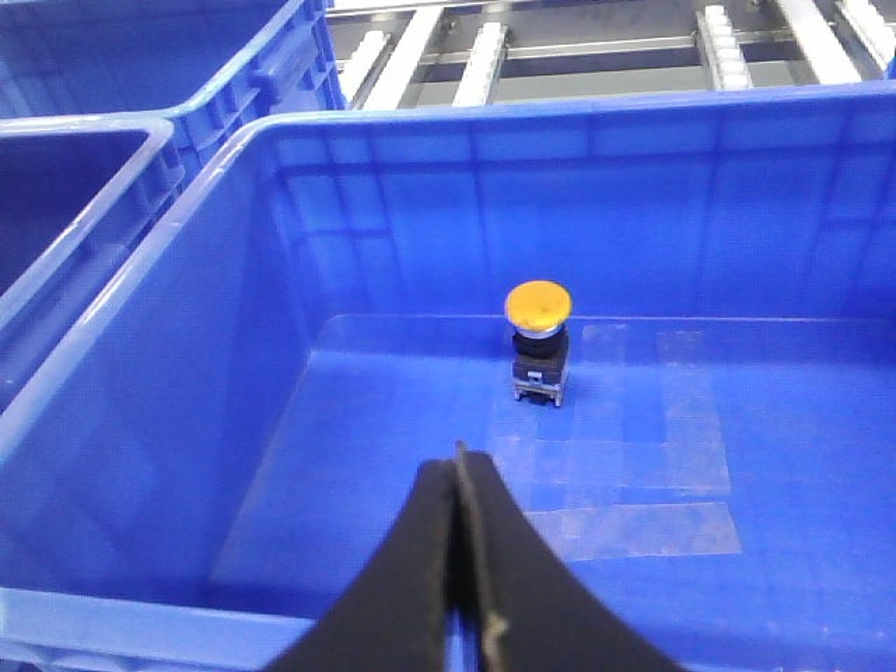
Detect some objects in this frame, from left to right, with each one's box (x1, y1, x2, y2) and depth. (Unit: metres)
- blue plastic bin: [0, 83, 896, 672]; 0.474 m
- blue plastic bin: [0, 0, 344, 176]; 0.763 m
- blue plastic bin: [0, 119, 183, 414]; 0.490 m

